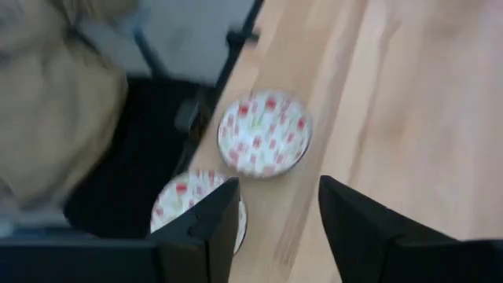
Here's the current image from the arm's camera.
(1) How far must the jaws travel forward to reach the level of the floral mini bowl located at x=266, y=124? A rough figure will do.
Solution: 26 centimetres
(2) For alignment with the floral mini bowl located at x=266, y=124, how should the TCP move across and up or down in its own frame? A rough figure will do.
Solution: right by 1 centimetre / down by 5 centimetres
